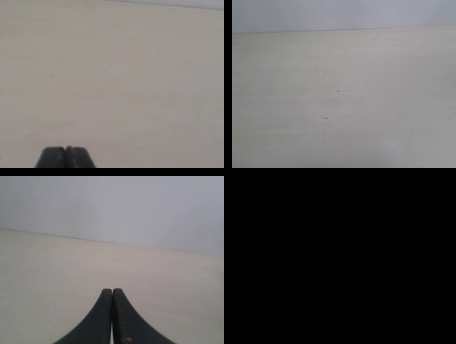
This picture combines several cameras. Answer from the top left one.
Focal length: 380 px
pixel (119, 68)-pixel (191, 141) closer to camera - Pixel (191, 141)
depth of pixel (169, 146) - 395 mm
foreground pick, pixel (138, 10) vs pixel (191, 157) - Pixel (191, 157)
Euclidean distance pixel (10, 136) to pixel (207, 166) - 193 mm
